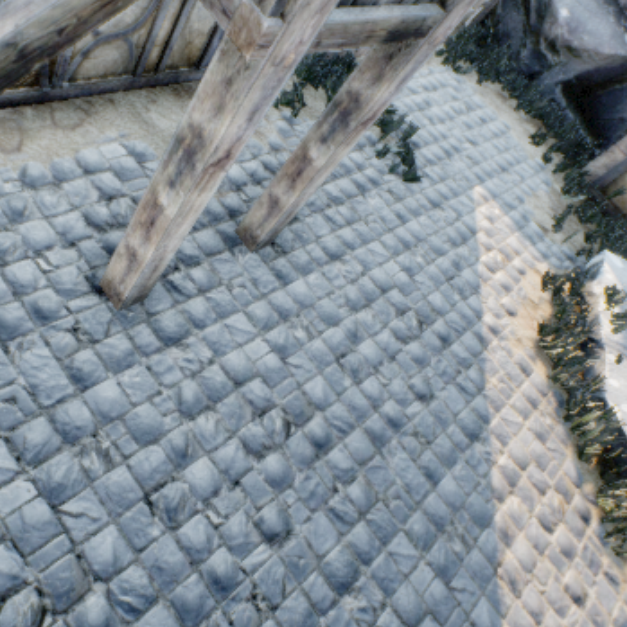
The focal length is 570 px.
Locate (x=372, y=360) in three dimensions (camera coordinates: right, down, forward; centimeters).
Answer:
(47, 40, 500)

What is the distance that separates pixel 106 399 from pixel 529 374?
4.38 meters

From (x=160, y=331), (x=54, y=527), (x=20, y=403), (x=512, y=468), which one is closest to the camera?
(x=54, y=527)

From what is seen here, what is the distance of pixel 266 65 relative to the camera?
2414 mm

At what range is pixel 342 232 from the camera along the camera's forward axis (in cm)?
566

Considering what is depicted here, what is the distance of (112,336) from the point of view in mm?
3703

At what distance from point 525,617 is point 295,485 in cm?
211

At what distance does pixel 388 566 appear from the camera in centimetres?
406

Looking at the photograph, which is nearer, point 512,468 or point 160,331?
point 160,331

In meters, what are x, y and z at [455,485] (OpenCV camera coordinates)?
(1.10, 1.40, 4.80)

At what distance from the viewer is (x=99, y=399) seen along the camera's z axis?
11.3ft

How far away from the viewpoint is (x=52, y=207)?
3.94 m

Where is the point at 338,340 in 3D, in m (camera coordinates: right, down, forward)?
(0.18, 0.23, 4.89)

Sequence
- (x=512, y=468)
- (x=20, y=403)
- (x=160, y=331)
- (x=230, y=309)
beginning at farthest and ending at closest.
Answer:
1. (x=512, y=468)
2. (x=230, y=309)
3. (x=160, y=331)
4. (x=20, y=403)

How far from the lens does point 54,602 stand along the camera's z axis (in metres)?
2.77

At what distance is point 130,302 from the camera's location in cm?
383

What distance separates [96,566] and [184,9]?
418 centimetres

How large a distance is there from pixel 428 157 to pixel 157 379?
4934 millimetres

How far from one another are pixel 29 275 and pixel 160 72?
2479 mm

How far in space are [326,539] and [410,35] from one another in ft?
10.2

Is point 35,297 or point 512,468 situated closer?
point 35,297

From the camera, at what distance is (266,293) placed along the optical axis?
4.69 m

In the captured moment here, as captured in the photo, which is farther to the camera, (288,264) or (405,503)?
(288,264)
